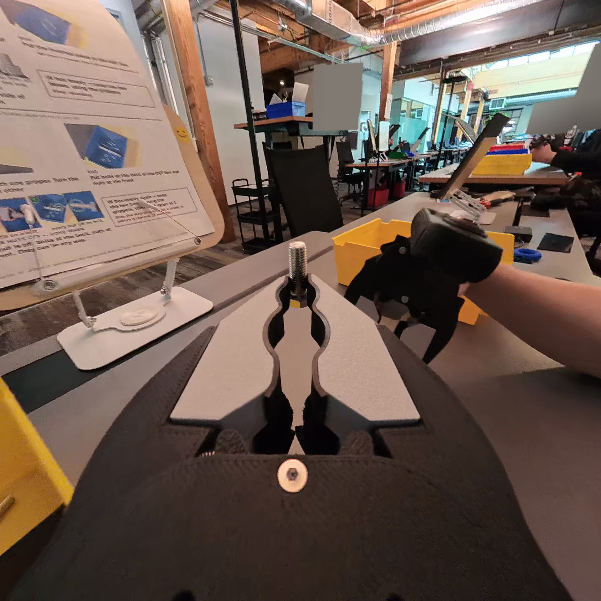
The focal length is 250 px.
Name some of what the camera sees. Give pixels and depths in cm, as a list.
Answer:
- bolt [297, 264]: 13.7 cm

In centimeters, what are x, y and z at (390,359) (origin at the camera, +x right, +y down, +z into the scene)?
(2.9, 1.9, 8.1)

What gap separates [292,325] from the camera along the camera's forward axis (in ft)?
1.437

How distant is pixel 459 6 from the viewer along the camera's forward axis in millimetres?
4038

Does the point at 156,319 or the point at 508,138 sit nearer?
the point at 156,319

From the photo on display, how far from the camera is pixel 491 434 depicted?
0.260 metres

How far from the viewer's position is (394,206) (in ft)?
4.627

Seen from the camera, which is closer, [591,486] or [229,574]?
[229,574]

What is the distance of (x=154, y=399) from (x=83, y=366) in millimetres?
410

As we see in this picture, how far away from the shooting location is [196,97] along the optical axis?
2469mm

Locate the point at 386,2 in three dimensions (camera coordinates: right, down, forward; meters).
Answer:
(1.540, -5.359, 4.536)

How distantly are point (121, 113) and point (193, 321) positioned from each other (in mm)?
326

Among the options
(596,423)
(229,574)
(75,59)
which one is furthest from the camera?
(75,59)

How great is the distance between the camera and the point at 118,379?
1.137 ft

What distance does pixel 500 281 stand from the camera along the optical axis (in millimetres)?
291

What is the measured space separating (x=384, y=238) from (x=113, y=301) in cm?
222.7

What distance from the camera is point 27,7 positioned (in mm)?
308

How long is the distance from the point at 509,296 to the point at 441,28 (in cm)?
653.0
